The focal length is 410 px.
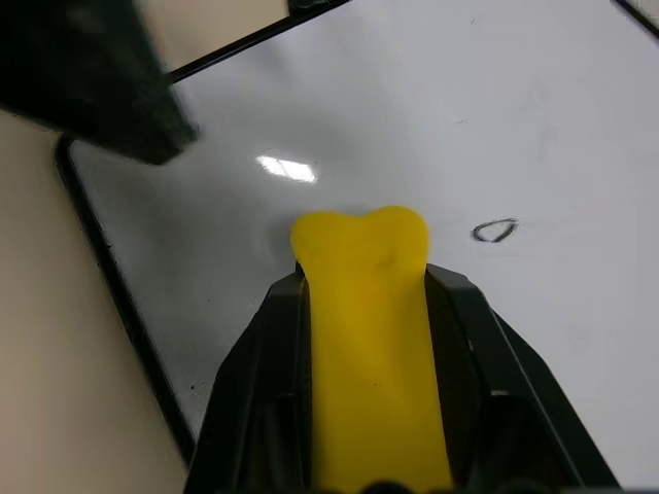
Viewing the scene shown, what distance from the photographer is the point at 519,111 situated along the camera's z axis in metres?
0.129

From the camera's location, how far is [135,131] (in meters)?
0.076

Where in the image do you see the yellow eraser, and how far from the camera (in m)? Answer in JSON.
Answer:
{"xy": [362, 310], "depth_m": 0.090}

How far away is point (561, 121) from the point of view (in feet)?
0.419

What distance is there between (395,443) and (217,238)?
6.8 cm

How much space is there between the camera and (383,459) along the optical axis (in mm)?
76

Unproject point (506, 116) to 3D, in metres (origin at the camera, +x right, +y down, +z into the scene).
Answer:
(0.058, -0.041, 0.128)

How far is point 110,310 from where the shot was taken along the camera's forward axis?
0.336 ft

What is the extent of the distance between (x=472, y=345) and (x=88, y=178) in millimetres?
107

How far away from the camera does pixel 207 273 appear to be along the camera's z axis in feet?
0.356

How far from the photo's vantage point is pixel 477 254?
0.115 m

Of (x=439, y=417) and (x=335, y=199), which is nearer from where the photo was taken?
(x=439, y=417)

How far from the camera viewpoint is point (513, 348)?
0.068 meters

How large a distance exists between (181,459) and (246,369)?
4.3 centimetres

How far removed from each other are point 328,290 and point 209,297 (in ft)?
0.113

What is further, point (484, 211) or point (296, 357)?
point (484, 211)

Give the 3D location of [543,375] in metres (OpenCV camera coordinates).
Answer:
(0.035, 0.021, 0.065)
